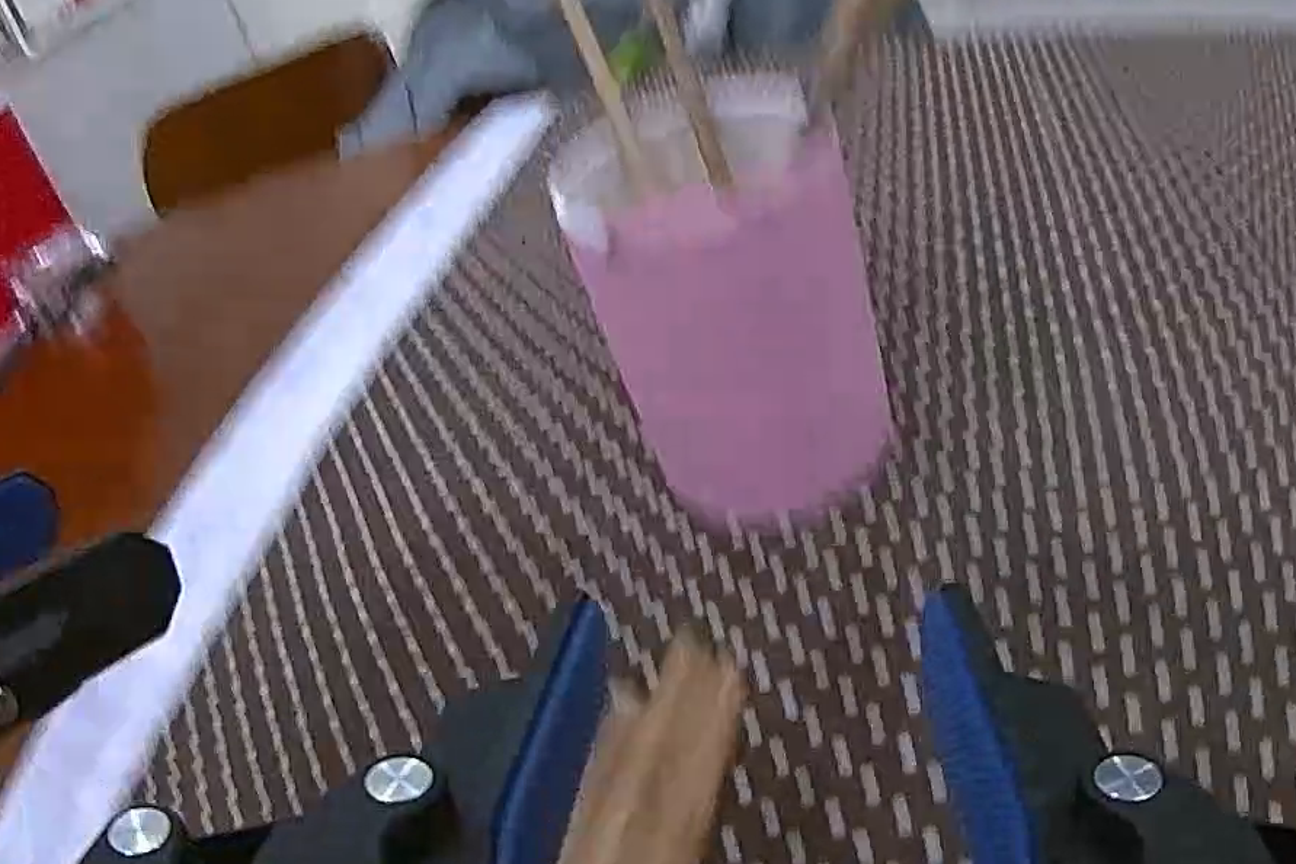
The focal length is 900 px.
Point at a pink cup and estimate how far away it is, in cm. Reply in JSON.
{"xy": [730, 301], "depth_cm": 21.7}
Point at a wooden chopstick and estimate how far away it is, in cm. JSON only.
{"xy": [698, 118], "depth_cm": 24.2}
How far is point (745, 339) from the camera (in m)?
0.226
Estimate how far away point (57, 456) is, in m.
0.438
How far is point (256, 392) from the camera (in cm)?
40.6
